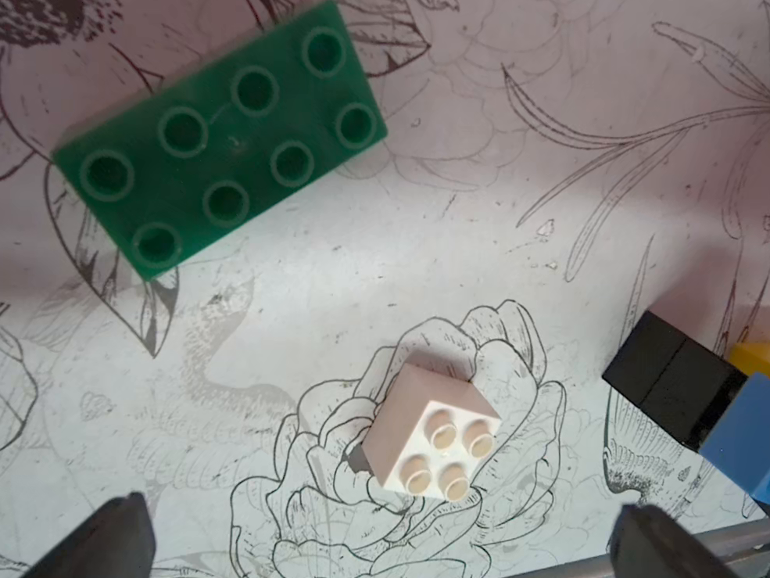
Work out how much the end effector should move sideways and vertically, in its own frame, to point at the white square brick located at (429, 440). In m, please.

0.013 meters right / 0.035 meters down

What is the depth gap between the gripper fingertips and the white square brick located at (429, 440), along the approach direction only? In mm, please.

53 millimeters

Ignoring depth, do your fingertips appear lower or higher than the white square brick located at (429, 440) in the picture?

lower

